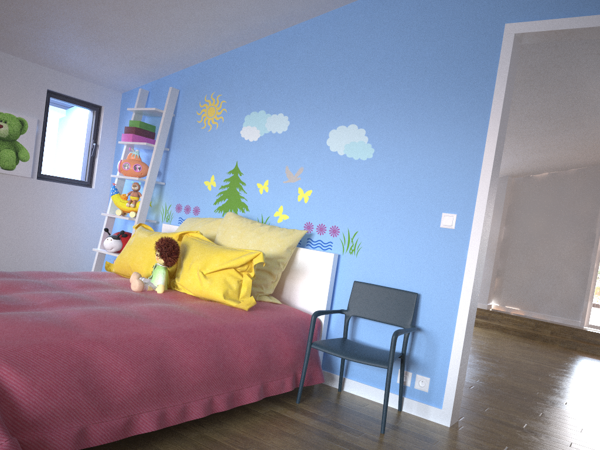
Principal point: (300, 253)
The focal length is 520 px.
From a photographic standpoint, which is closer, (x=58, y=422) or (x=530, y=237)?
(x=58, y=422)

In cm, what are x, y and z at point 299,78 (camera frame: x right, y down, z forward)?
(0, -115, 341)

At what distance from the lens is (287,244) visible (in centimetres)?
314

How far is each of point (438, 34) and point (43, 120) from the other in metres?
2.96

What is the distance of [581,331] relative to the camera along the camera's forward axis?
7896 mm

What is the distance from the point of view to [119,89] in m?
4.38

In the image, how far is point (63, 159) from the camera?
164 inches

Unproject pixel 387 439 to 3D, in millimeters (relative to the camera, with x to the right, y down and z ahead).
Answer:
(416, 885, 2465)

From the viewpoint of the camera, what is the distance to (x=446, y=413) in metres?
2.77

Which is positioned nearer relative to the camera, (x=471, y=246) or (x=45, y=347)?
(x=45, y=347)

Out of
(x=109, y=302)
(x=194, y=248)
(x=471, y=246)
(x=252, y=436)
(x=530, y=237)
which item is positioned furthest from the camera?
(x=530, y=237)

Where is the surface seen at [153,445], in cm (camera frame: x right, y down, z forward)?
(-58, 76, 206)

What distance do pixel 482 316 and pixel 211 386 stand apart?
734cm

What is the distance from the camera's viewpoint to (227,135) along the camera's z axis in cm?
375

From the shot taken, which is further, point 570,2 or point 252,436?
point 570,2

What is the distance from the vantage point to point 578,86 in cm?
476

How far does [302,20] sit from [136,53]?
1.25 meters

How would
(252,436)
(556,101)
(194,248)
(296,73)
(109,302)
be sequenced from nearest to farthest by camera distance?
(252,436), (109,302), (194,248), (296,73), (556,101)

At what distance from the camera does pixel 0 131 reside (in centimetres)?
369

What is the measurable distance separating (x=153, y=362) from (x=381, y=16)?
2366mm

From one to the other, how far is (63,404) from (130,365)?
30 cm

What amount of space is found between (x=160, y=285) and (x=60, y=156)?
1999 mm

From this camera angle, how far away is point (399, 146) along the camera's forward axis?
9.81 feet
